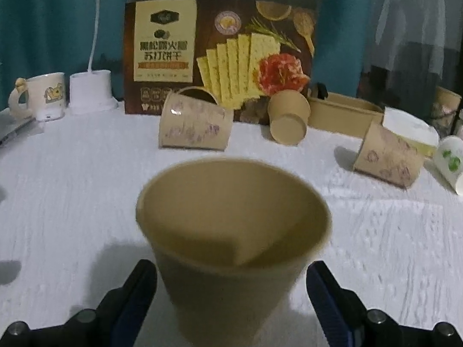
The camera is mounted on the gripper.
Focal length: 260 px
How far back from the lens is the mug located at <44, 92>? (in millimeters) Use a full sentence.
The mug located at <44, 92> appears at a camera distance of 409 millimeters.

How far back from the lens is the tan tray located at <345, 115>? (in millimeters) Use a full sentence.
The tan tray located at <345, 115> appears at a camera distance of 424 millimeters.

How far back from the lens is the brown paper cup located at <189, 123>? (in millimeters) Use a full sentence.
The brown paper cup located at <189, 123> appears at a camera distance of 298 millimeters.

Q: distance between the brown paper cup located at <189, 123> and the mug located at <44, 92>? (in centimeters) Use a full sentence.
The Euclidean distance from the brown paper cup located at <189, 123> to the mug located at <44, 92> measures 37.2 centimeters.

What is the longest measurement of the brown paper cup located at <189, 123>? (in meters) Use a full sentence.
In the real world, the longest dimension of the brown paper cup located at <189, 123> is about 0.086 meters.

